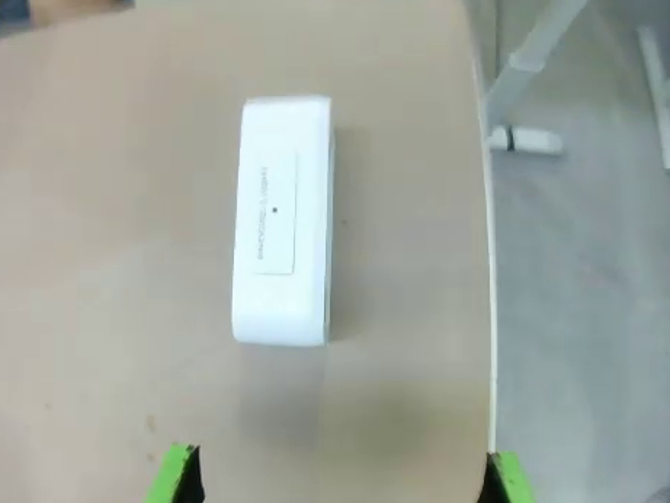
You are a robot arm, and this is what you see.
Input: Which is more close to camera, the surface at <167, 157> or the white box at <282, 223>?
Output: the white box at <282, 223>
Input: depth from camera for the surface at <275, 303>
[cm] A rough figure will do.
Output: 26 cm
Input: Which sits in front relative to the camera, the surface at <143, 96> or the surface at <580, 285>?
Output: the surface at <143, 96>
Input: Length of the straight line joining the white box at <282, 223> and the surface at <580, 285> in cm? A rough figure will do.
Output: 114 cm
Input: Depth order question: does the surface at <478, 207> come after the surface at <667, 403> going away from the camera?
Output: no
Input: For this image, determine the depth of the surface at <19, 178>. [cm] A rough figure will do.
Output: 34 cm
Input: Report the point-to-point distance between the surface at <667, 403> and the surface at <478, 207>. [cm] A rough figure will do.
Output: 122 cm
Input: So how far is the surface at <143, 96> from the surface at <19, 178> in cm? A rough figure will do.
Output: 11 cm
